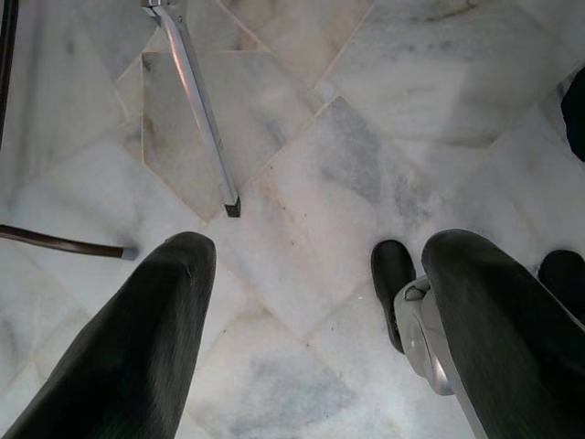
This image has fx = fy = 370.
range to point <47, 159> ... 71.1 centimeters
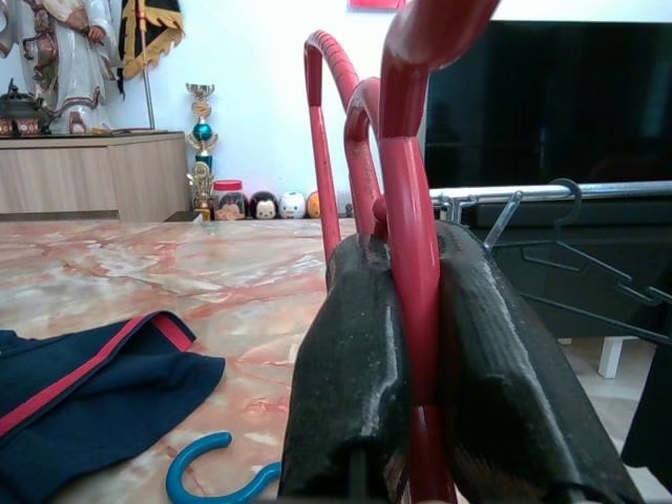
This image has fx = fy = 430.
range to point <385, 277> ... 7.1 centimeters
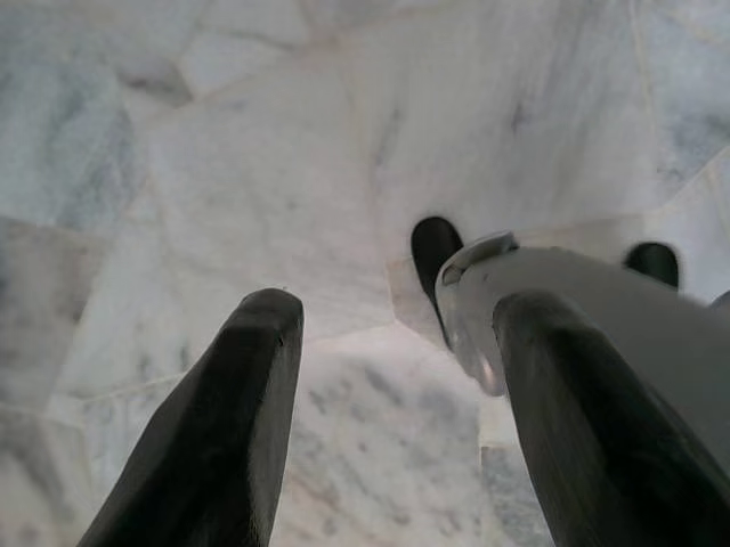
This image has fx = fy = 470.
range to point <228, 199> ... 66.3 centimeters
